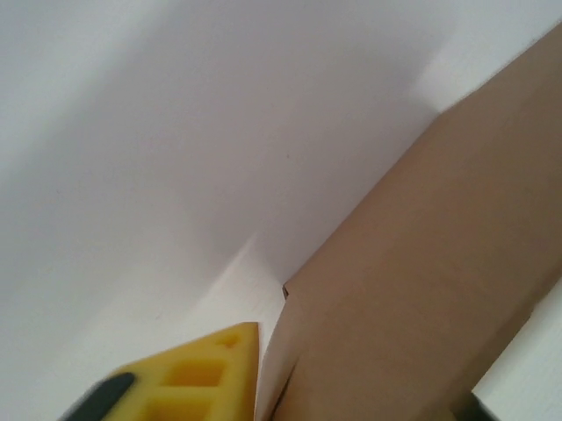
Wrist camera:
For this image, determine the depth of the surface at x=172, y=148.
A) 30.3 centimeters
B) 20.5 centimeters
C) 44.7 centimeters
B

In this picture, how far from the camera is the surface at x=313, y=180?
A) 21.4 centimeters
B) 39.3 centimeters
A

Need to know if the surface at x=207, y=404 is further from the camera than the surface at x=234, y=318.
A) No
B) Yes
A

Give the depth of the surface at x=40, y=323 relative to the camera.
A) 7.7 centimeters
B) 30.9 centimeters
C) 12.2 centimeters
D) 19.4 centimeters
D

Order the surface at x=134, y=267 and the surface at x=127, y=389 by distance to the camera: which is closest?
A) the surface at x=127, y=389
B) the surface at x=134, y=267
A

